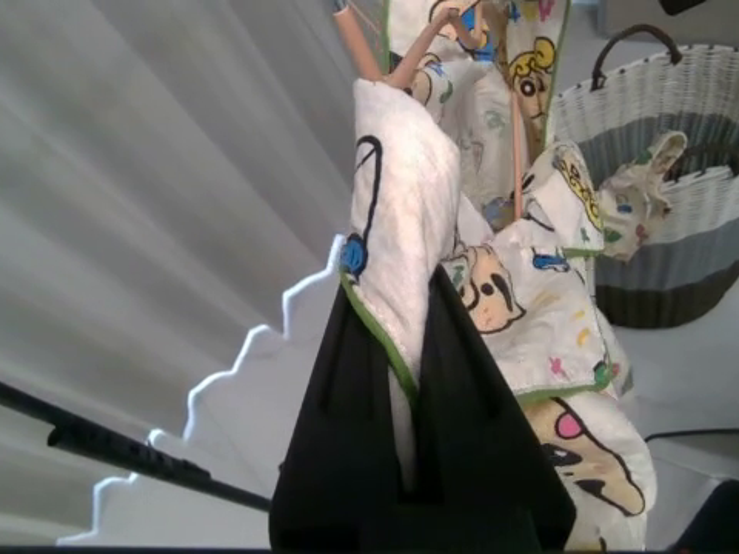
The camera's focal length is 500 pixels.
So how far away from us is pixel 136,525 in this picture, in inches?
52.3 inches
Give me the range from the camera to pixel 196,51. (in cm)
105.8 centimeters
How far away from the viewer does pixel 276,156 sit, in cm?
130.3 centimeters
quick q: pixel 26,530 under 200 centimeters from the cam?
yes
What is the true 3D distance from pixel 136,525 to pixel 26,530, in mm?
269 millimeters
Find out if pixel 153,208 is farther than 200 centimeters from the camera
no
